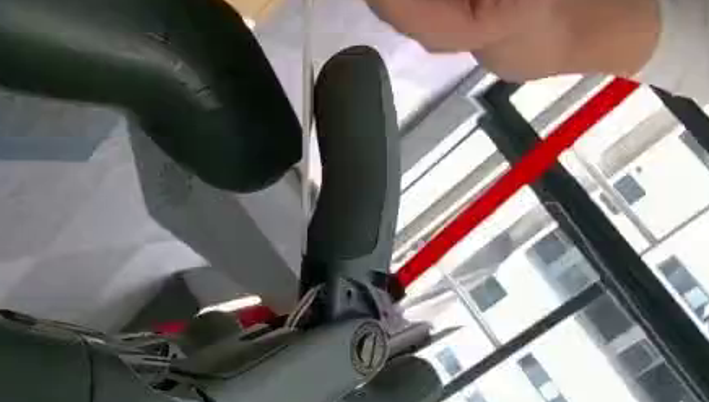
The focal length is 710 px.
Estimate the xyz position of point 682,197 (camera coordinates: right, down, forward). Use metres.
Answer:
(1.524, -0.015, 3.368)

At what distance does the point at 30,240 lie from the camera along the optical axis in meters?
2.199

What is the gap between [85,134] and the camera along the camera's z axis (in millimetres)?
1907

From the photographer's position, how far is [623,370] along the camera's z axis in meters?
3.530

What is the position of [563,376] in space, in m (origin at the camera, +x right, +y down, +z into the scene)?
(1.055, 0.894, 3.645)

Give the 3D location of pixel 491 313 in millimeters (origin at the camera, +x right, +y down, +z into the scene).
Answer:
(724, 598, 3805)

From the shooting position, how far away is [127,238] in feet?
8.485

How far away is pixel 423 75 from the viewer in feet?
9.801

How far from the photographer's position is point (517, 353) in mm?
3726

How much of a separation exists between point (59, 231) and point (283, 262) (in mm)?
1344

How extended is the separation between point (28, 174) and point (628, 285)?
251.0 cm

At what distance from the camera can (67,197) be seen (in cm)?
212.4

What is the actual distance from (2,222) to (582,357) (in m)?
2.791

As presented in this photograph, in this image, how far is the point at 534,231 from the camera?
12.177 feet

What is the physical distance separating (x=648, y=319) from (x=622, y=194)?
668 mm

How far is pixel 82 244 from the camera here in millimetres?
2430

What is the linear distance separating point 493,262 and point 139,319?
6.089ft
